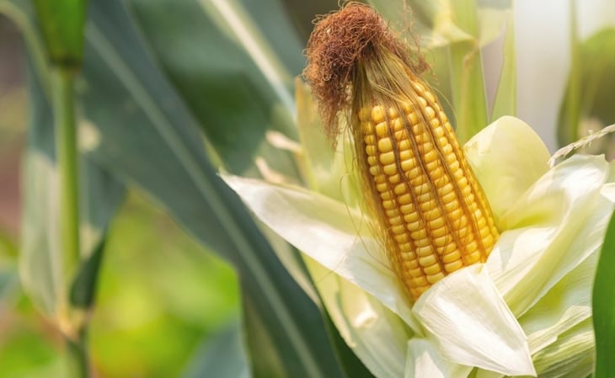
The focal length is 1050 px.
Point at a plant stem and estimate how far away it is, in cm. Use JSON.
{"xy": [67, 167], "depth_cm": 65.3}
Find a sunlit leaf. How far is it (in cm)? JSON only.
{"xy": [46, 210], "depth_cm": 76.2}
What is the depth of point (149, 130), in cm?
71.2
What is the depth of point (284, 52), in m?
0.635
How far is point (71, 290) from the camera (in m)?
0.649
